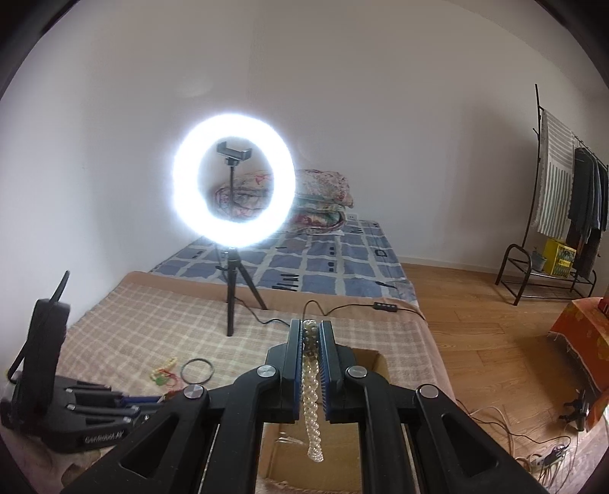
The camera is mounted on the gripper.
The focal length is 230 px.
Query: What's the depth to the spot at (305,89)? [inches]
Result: approximately 51.9 in
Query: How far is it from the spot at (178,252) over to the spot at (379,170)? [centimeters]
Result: approximately 136.6 cm
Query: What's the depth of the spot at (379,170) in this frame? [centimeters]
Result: approximately 149.5 cm
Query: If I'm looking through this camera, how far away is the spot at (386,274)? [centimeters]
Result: approximately 86.4 cm
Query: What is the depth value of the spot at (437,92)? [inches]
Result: approximately 45.0 in
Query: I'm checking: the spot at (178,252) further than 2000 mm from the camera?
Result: no
